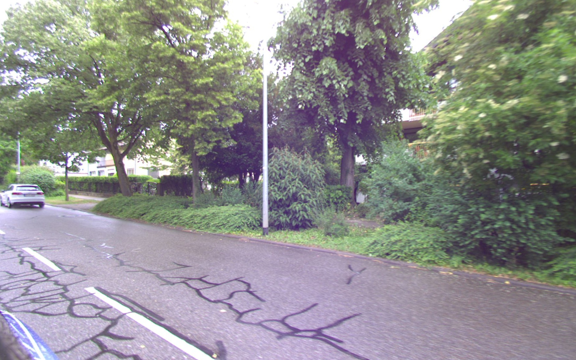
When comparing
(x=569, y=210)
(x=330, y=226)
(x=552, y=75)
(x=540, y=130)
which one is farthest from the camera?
(x=330, y=226)

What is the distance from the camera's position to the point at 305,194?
10.5 m

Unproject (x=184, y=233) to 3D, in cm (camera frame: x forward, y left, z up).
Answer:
(1193, 380, -191)

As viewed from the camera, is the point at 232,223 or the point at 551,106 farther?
the point at 232,223

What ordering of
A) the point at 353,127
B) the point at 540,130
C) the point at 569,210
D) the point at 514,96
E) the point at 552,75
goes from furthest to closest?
the point at 353,127 > the point at 569,210 > the point at 514,96 > the point at 540,130 > the point at 552,75

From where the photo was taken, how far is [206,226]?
1110 cm

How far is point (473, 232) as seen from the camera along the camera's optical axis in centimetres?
602

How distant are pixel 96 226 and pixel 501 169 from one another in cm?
1240

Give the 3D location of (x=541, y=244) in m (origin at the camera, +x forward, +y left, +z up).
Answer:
(5.39, -4.20, -1.04)

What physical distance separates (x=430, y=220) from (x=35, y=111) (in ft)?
64.7

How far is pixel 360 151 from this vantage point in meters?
14.8

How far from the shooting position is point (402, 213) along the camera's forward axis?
7.61 meters

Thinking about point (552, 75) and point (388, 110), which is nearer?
point (552, 75)

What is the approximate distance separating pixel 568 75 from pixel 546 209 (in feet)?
7.20

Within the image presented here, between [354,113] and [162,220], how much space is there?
8.98 meters

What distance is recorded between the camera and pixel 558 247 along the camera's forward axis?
5.49 metres

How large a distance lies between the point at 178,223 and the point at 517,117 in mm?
10723

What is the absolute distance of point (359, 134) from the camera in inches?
568

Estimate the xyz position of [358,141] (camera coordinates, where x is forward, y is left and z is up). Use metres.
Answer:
(13.30, -2.86, 1.51)

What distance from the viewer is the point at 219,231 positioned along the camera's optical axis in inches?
415

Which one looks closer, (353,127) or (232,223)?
(232,223)

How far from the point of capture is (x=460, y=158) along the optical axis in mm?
6454

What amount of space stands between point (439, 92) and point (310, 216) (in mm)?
5333
